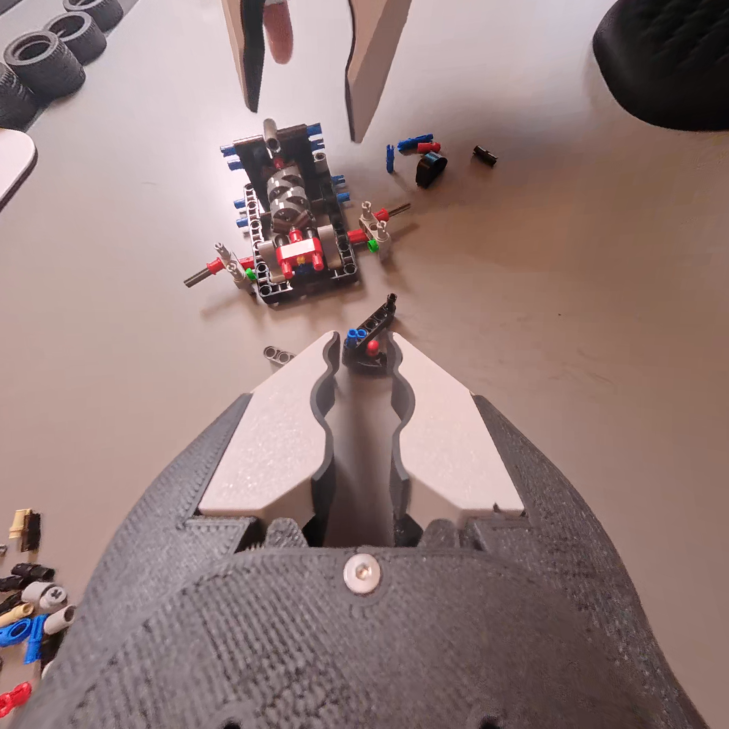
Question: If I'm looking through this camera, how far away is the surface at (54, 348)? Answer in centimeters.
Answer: 17.7 centimeters

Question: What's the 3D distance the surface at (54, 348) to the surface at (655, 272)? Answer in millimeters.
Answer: 342 millimeters

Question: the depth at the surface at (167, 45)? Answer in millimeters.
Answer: 259 millimeters

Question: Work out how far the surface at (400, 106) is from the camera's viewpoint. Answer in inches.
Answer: 8.7 inches

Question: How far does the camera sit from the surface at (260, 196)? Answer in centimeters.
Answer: 17.2 centimeters

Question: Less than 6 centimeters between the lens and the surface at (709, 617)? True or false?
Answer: False

